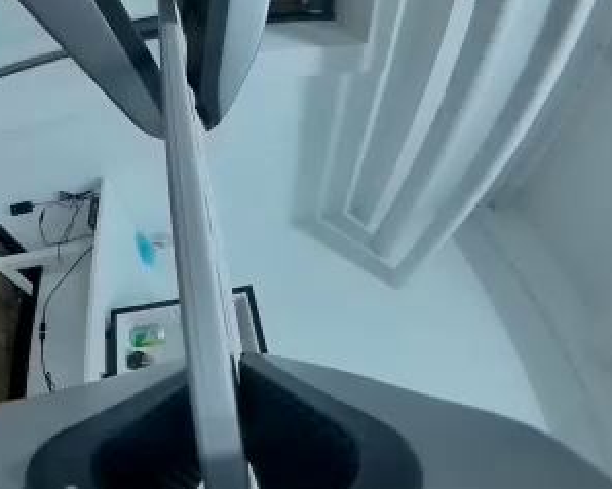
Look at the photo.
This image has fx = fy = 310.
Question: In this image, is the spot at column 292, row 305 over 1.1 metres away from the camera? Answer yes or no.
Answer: Yes.

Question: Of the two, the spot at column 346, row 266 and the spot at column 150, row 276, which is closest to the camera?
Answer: spot at column 150, row 276

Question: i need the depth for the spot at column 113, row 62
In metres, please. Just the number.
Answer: 0.08

